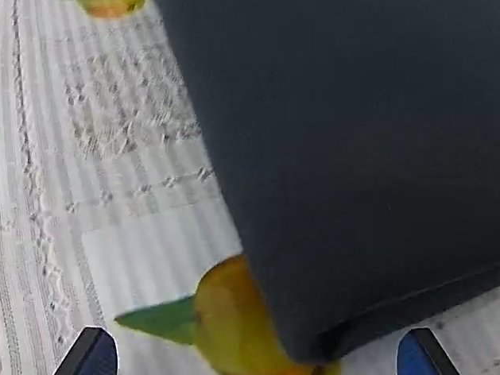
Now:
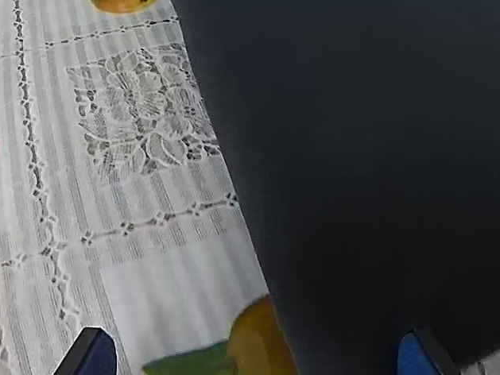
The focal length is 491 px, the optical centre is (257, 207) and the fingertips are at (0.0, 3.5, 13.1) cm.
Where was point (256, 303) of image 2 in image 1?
[223, 262]
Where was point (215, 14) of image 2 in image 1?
[195, 15]
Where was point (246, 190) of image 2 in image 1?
[227, 176]
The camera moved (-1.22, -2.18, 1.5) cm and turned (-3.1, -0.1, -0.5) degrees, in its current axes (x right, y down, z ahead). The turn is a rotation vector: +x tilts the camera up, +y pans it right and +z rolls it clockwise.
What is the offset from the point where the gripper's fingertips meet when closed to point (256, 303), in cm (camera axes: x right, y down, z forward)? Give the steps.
In image 1: (223, 262)
Lens distortion: small
Corrected for the turn = (223, 262) rotated by (3.1, 0.1, 0.5) degrees = (224, 235)
Shift in y = 235 - 303 = -68 px
Pixels from centre = 235 - 207 = 28 px
Depth = (focal length · move down - pixels from centre · move ahead) / shift = (491 · (-2.18) - 28 · 1.5) / (-68) = (-1070.38 - 42) / (-68) = -1112.38 / (-68) = 16.4 cm
Right of the camera = (x - centre x) · depth / focal length = (256 - 257) · 16.4 / 491 = 0.0 cm
Down from the camera = (y - centre y) · depth / focal length = (303 - 207) · 16.4 / 491 = 3.2 cm
From the fingertips = (right, down, depth) - fingertips = (0.0, 3.2, 16.4) - (0.0, 3.5, 13.1) = (0.0, -0.3, 3.3) cm
Between the fingers? no
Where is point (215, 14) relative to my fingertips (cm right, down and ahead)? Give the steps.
In image 1: (195, 15)
Lens distortion: too large to triangulate
Depth by eye ≈ 17.6 cm
Right of the camera ≈ -1.6 cm
Down from the camera ≈ -7.4 cm
From the fingertips = (right, down, depth) - fingertips = (-1.6, -7.4, 17.6) - (0.0, 3.5, 13.1) = (-1.6, -10.9, 4.5) cm
Between the fingers? no
